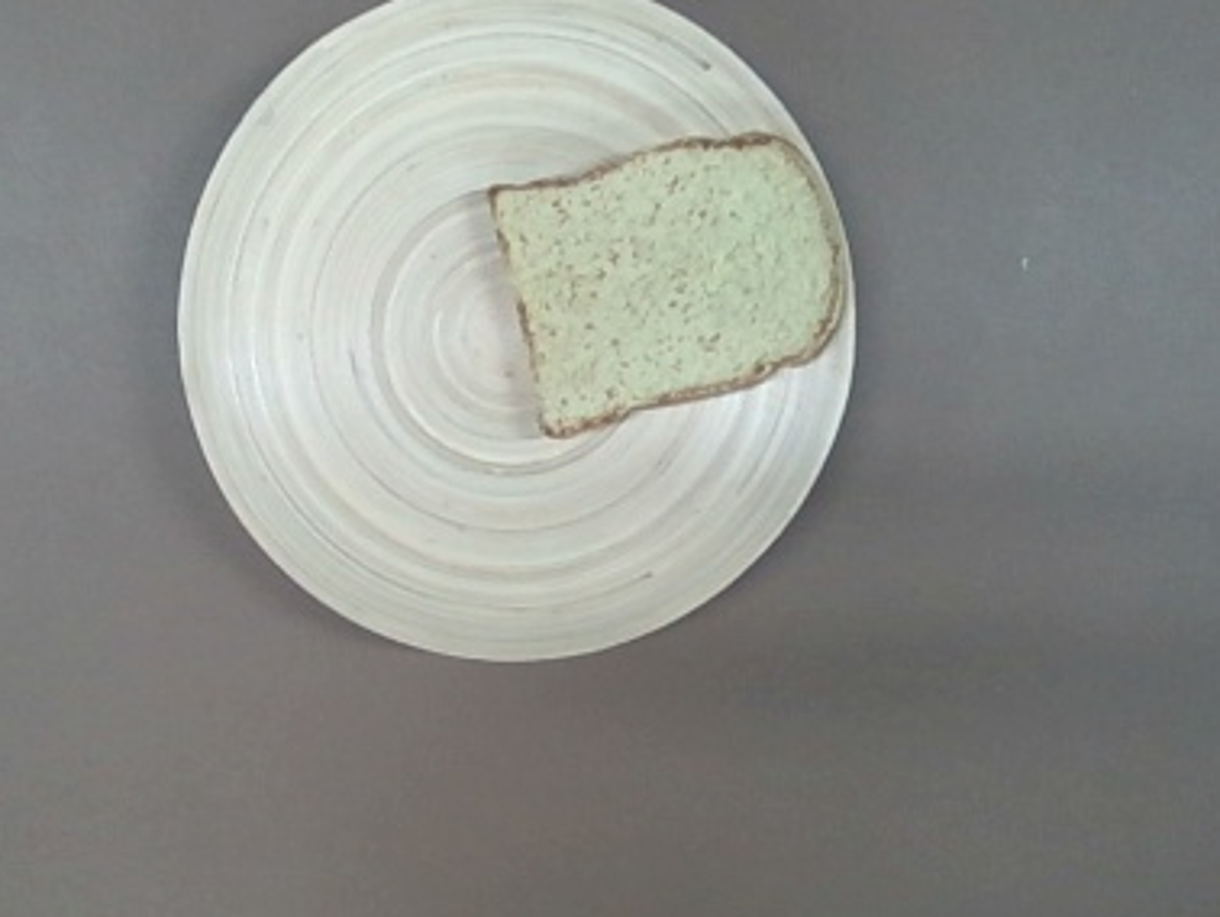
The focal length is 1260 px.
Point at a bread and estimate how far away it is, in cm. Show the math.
Location: (676, 272)
Edges: (521, 314), (837, 234)
Apparent size = sqrt((837 - 521)^2 + (314 - 234)^2) = 326 px
Real size: about 14.1 cm
Distance from the camera = focal length * real size / apparent size = 1260 * 14.1 / 326 = 54.5 cm
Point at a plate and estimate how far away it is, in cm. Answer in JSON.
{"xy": [353, 366], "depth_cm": 58.8}
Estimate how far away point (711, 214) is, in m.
0.544
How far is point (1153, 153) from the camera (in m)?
0.583
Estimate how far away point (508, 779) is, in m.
0.629
